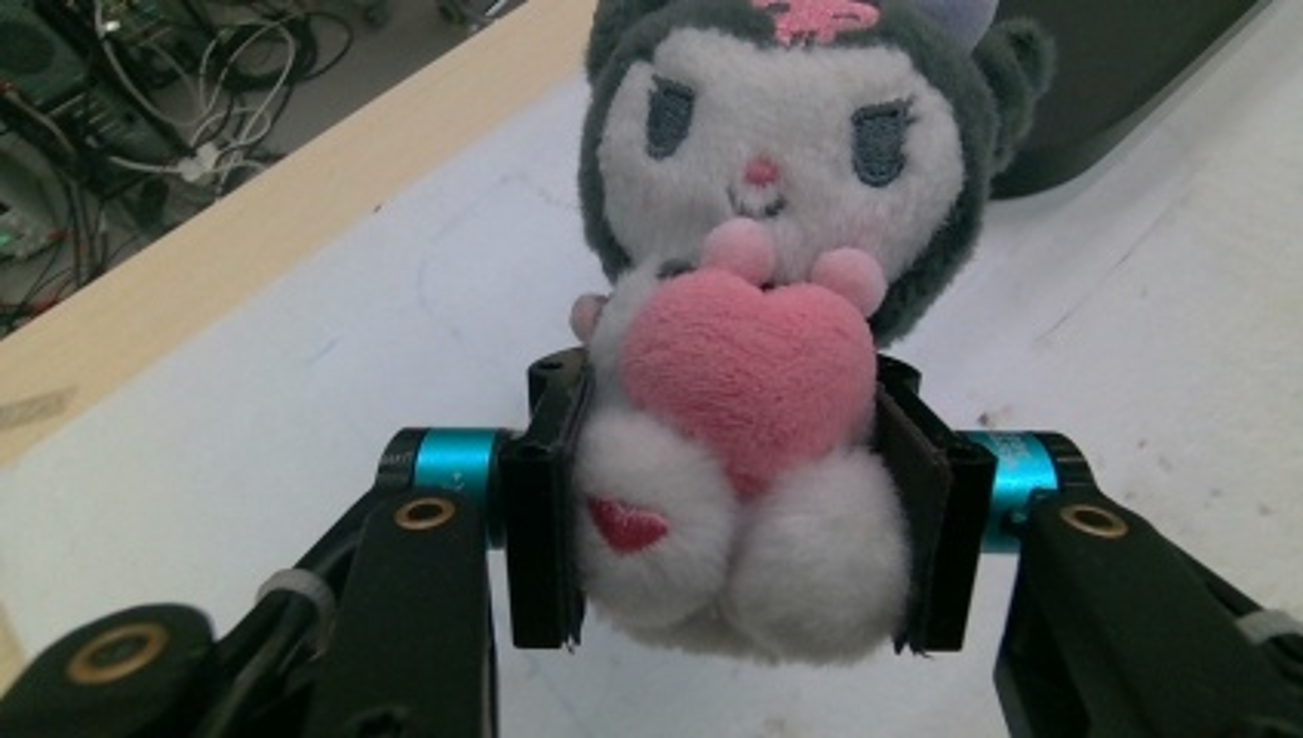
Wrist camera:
To grasp the pink heart at column 748, row 361, the gripper must open about 25 millimeters.
By my estimate, the pink heart at column 748, row 361 is 66 millimeters from the camera.
The straight-line distance between the pink heart at column 748, row 361 and the plush toy at column 806, row 124 is 30 millimeters.
